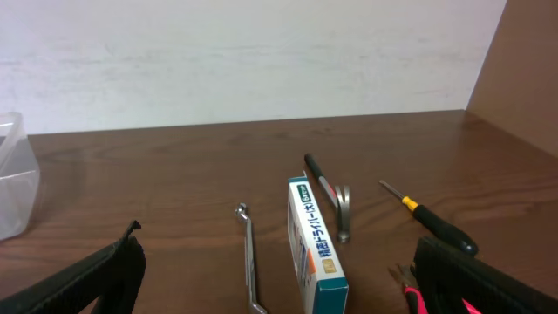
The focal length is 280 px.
How close are the fingertips to the silver wrench at (x=250, y=275), distance-wise? Tell me briefly.

Approximately 20.5 centimetres.

How much should the hand move in the plane at right angles to the fingers to point right at the blue-and-white box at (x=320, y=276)? Use a full sentence.

The offset is 3.0 centimetres to the right and 8.6 centimetres down.

With respect to the gripper, is the screwdriver located on the left or on the right? Tell me briefly.

Right, that's it.

What forward distance along the tool axis separates the fingertips from the blue-and-white box? Tell me briefly.

Approx. 7.2 centimetres.

